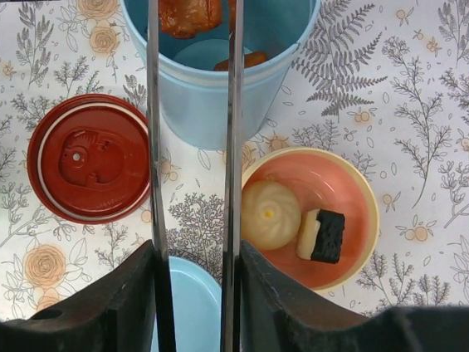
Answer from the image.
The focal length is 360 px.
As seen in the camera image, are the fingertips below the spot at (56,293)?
no

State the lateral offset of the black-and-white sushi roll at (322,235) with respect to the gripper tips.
3.8 in right

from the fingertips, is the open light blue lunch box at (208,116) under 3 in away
no

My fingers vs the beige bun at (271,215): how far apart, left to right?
2.3 in right

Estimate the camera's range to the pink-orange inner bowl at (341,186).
11.7 in

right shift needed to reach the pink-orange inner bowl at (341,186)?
yes

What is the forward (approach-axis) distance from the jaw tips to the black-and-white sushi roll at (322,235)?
3.0 in

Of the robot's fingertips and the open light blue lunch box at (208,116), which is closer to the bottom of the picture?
the robot's fingertips

